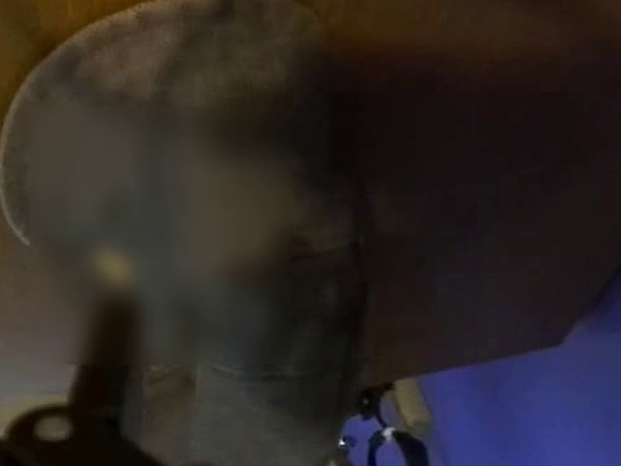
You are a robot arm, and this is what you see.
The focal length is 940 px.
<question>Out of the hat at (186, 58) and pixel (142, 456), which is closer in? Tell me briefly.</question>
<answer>Pixel (142, 456) is nearer the lens.</answer>
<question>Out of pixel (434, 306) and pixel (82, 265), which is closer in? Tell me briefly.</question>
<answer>Pixel (82, 265) is nearer the lens.</answer>
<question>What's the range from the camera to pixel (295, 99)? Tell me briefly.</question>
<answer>31.2 centimetres or so.</answer>
